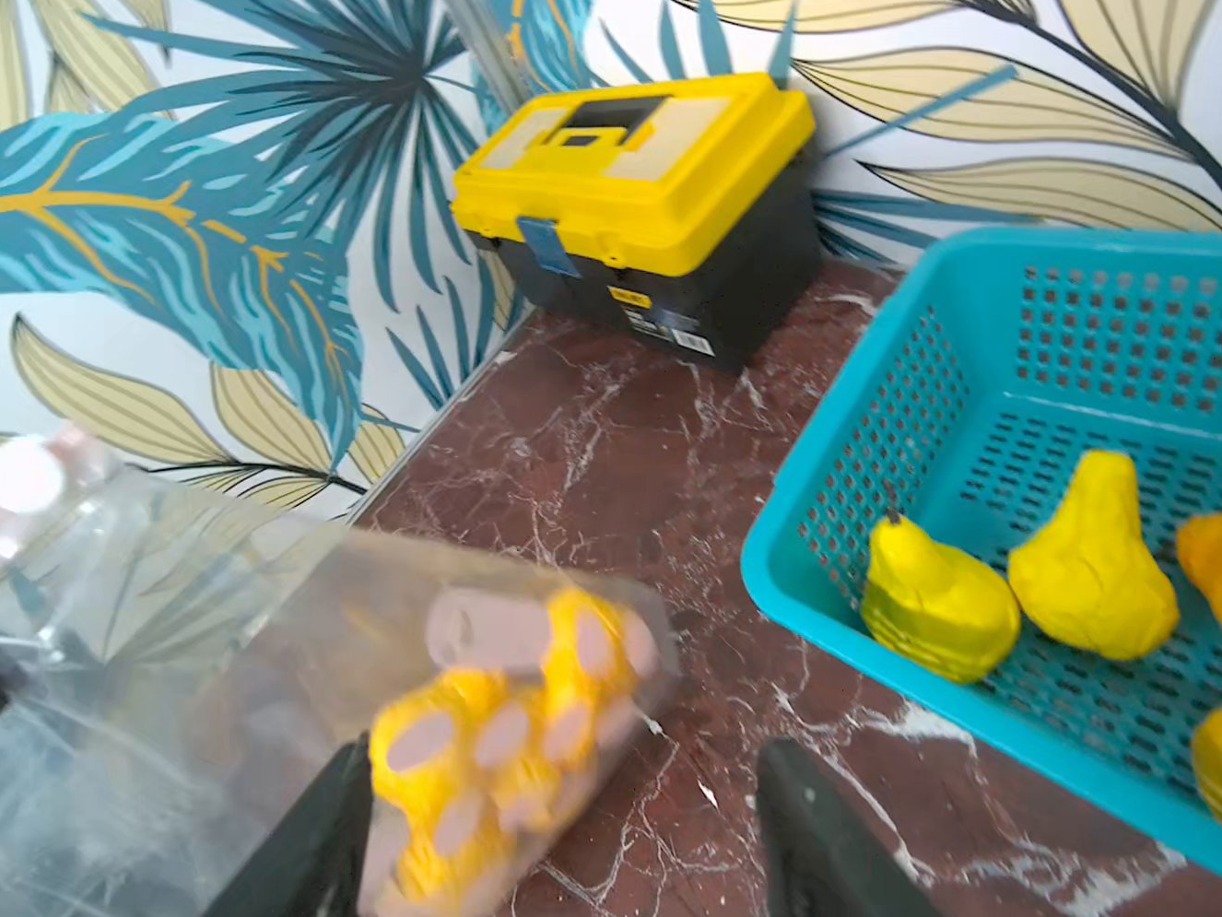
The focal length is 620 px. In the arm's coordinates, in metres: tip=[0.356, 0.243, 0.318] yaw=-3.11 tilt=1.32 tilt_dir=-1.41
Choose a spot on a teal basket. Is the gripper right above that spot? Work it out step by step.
Teal basket: pixel (887, 446)
Where the gripper would land: below the image
Error right in the image ≈ 0.103 m
Error up in the image ≈ 0.228 m
Image right, in the arm's axes = (cos(yaw), sin(yaw)) = (cos(-3.11), sin(-3.11)) = (-1.000, -0.032)
Image up, in the arm's axes = (-sin(yaw), cos(yaw)) = (0.032, -1.000)
Move = error right × image right + error up × image up = 0.103 × (-1.000, -0.032) + 0.228 × (0.032, -1.000) = (-0.096, -0.231) m
Goal = tip + move = (0.356, 0.243) + (-0.096, -0.231) = (0.260, 0.012) m
Length of the move = √((-0.096)² + (-0.231)²) = 0.250 m
Lined up (within 0.02 m)? 0.250 ≥ 0.02, so no
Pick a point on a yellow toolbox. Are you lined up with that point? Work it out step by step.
Yellow toolbox: pixel (640, 181)
Where the gripper would land: below the image
Error right in the image ≈ 0.010 m
Error up in the image ≈ 0.421 m
Image right, in the arm's axes = (cos(yaw), sin(yaw)) = (cos(-3.11), sin(-3.11)) = (-1.000, -0.032)
Image up, in the arm's axes = (-sin(yaw), cos(yaw)) = (0.032, -1.000)
Move = error right × image right + error up × image up = 0.010 × (-1.000, -0.032) + 0.421 × (0.032, -1.000) = (0.003, -0.421) m
Goal = tip + move = (0.356, 0.243) + (0.003, -0.421) = (0.359, -0.178) m
Length of the move = √(0.003² + (-0.421)²) = 0.421 m
Lined up (within 0.02 m)? 0.421 ≥ 0.02, so no
